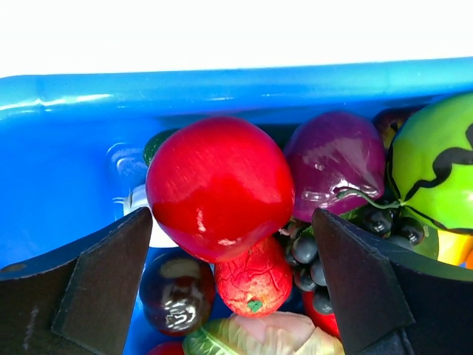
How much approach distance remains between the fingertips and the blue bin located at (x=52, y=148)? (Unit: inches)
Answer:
That'd be 1.2 in.
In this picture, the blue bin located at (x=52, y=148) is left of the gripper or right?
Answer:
Easy: left.
